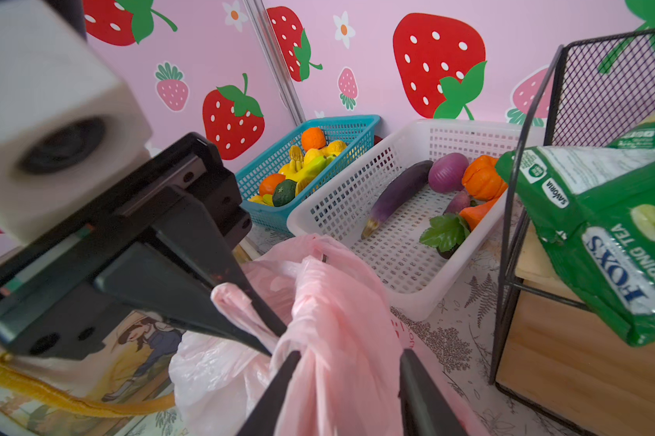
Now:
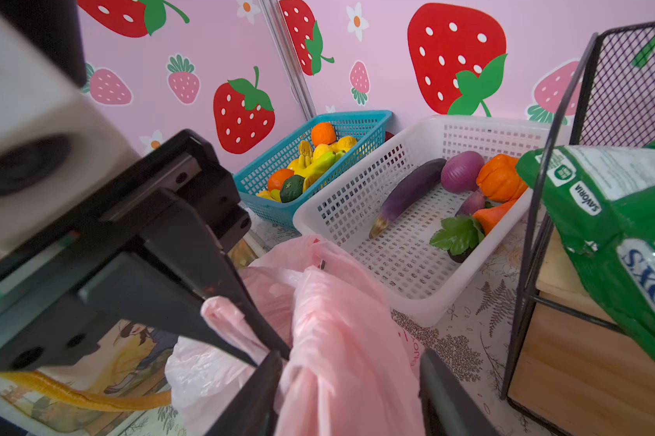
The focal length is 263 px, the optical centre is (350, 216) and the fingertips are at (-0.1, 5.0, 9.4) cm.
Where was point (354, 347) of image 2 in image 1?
[348, 330]
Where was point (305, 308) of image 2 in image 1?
[304, 291]
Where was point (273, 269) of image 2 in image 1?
[274, 262]
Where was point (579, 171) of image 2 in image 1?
[549, 169]
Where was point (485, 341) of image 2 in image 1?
[474, 331]
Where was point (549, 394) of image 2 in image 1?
[532, 377]
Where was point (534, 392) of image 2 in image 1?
[518, 376]
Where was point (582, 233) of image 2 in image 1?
[553, 224]
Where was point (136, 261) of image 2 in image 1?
[149, 250]
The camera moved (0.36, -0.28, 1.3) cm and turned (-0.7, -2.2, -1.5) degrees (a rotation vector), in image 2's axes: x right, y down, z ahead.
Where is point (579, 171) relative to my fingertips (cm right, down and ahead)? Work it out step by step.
Match in image 1: (549, 169)
Lens distortion: small
Without the rotation = (549, 169) rotated by (0.7, 2.2, 1.5) degrees = (567, 170)
Parallax in x = 567 - 579 = -12 px
Pixels from centre = 567 - 350 = 217 px
Depth = (focal length * move right - pixels from centre * move ahead) / parallax = (263 * 0.36 - 217 * 1.3) / (-12) = (94.68 - 282.1) / (-12) = -187.42 / (-12) = 15.6 cm
Right of the camera ~ 13.6 cm
Down from the camera ~ -2.5 cm
Offset = (right, down, depth) - fingertips = (13.6, -2.5, 15.6) - (-0.1, 5.0, 9.4) = (13.7, -7.5, 6.2) cm
Is that point where the fingertips would close? no
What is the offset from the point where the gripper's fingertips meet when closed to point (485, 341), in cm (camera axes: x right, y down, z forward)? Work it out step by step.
Match in image 1: (474, 331)
Lens distortion: small
Without the rotation = (474, 331) rotated by (0.7, 2.2, 1.5) degrees = (483, 333)
Parallax in y = 333 - 341 = -8 px, too small to triangulate
Estimated depth ~ 29.5 cm
Right of the camera ~ 15.2 cm
Down from the camera ~ 13.2 cm
Offset = (right, down, depth) - fingertips = (15.2, 13.2, 29.5) - (-0.1, 5.0, 9.4) = (15.3, 8.2, 20.1) cm
Is that point where the fingertips would close? no
